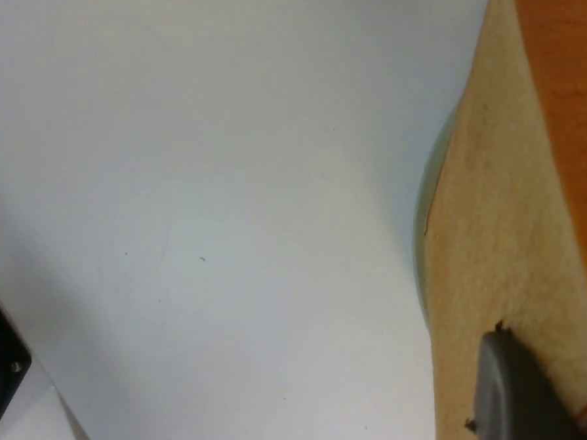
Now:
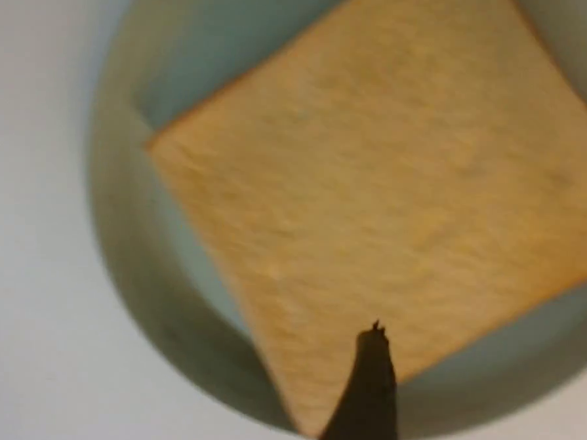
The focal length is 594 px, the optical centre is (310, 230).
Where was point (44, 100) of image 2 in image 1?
[368, 186]
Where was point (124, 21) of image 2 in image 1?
[452, 124]
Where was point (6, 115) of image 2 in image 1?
[335, 197]
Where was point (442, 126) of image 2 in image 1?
out of view
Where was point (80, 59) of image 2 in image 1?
[402, 153]
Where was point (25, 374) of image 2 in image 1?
[330, 416]
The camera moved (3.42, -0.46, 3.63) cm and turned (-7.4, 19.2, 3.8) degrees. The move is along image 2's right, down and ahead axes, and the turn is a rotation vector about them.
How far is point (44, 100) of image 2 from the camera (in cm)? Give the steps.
Match in image 1: (368, 186)
Lens distortion: small
Corrected for the turn = (368, 186) rotated by (7.4, -19.2, -3.8) degrees = (159, 108)
Shift in x = 159 - 44 = 115 px
Pixels from centre = 159 - 310 = -151 px
Depth = (focal length * move right - pixels from centre * move ahead) / shift = (594 * 3.42 - (-151) * 3.63) / 115 = (2031.48 - (-548.13)) / 115 = 2579.61 / 115 = 22.4 cm
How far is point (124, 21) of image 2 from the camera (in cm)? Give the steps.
Match in image 1: (452, 124)
Lens distortion: small
Corrected for the turn = (452, 124) rotated by (7.4, -19.2, -3.8) degrees = (241, 42)
Shift in x = 241 - 124 = 117 px
Pixels from centre = 241 - 310 = -69 px
Depth = (focal length * move right - pixels from centre * move ahead) / shift = (594 * 3.42 - (-69) * 3.63) / 117 = (2031.48 - (-250.47)) / 117 = 2281.95 / 117 = 19.5 cm
